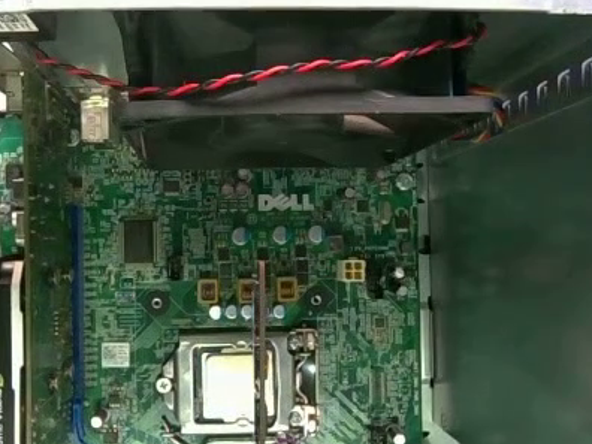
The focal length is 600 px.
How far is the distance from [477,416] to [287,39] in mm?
181

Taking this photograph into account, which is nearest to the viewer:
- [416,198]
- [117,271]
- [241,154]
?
[241,154]

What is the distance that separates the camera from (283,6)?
12.6cm

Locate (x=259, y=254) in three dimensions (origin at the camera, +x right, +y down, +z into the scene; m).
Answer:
(-0.018, 0.016, 0.279)

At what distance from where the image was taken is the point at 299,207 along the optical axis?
0.925 feet

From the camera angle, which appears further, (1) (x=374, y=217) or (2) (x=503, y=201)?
(1) (x=374, y=217)

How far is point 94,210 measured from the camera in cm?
26.9

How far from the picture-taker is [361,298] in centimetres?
28.6

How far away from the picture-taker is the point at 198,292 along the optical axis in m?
0.268

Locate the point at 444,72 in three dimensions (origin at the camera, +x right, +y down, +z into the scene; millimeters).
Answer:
(35, -36, 148)

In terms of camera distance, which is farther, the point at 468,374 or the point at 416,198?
the point at 416,198

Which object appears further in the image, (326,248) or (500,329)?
(326,248)

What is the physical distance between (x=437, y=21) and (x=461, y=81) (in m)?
0.015

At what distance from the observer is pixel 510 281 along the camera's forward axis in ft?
0.730

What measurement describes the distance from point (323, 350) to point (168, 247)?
0.088 m

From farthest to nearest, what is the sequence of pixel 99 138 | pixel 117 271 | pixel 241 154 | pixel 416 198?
pixel 416 198
pixel 117 271
pixel 99 138
pixel 241 154

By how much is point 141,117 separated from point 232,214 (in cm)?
14.7

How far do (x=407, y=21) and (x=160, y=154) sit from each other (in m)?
0.095

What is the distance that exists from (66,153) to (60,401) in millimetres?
106

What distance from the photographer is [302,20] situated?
13.8 centimetres

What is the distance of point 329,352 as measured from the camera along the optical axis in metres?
0.283

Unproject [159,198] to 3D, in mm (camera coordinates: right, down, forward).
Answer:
(-64, -11, 274)

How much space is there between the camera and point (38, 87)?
21.1 cm
